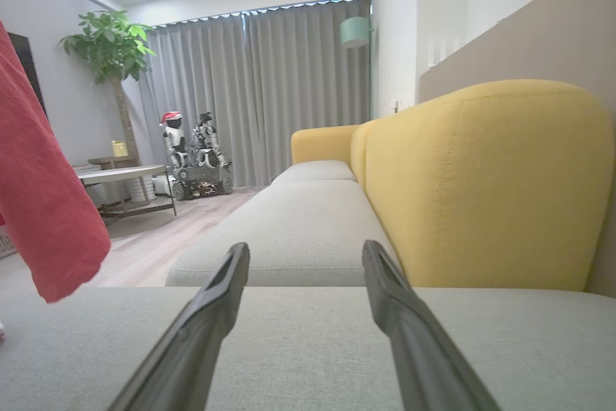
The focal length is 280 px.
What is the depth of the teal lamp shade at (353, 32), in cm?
278.1
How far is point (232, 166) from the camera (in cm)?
375.7
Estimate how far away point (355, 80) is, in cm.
336.1
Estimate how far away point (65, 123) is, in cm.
257.5
